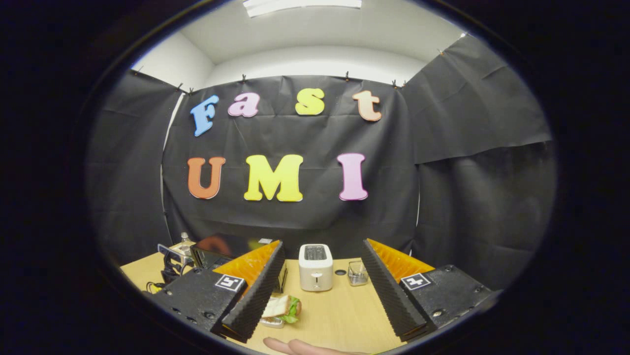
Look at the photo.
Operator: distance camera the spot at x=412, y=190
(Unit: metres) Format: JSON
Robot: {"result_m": 0.922}
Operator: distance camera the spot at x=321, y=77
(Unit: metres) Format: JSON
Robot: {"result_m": 0.972}
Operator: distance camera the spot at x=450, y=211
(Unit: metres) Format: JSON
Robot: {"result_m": 0.606}
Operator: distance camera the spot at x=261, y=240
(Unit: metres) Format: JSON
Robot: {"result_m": 0.619}
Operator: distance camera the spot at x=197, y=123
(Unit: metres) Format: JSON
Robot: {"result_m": 0.858}
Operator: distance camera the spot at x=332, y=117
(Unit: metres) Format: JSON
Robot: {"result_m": 0.972}
